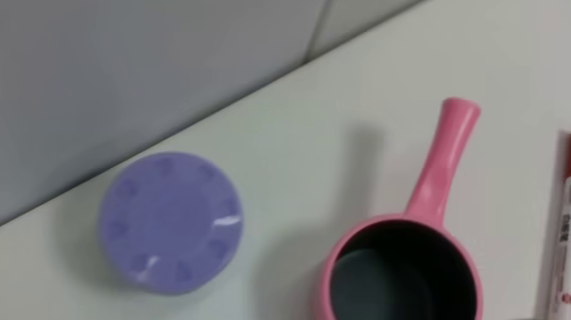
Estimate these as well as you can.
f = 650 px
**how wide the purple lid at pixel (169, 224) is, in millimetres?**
approx. 75 mm

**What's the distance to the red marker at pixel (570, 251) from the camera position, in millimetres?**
approx. 402 mm

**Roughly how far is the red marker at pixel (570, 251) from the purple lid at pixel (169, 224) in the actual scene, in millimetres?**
approx. 249 mm

